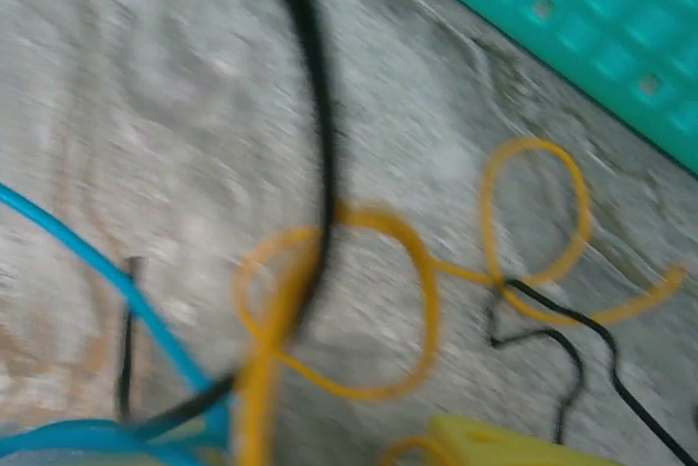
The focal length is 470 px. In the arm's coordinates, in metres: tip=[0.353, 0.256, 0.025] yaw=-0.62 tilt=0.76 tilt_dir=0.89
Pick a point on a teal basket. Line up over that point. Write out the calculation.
Teal basket: pixel (617, 33)
Going straight down, the gripper lands at: (319, 438)
Gap right in the image ≈ 0.064 m
Gap up in the image ≈ 0.081 m
Image right, in the arm's axes = (cos(yaw), sin(yaw)) = (cos(-0.62), sin(-0.62)) = (0.814, -0.581)
Image up, in the arm's axes = (-sin(yaw), cos(yaw)) = (0.581, 0.814)
Move = gap right · image right + gap up · image up = 0.064 · (0.814, -0.581) + 0.081 · (0.581, 0.814) = (0.099, 0.029) m
Goal = tip + move = (0.353, 0.256) + (0.099, 0.029) = (0.452, 0.285) m
Distance to move = √(0.099² + 0.029²) = 0.103 m
Lined up before moving (within 0.02 m)? 0.103 ≥ 0.02, so no
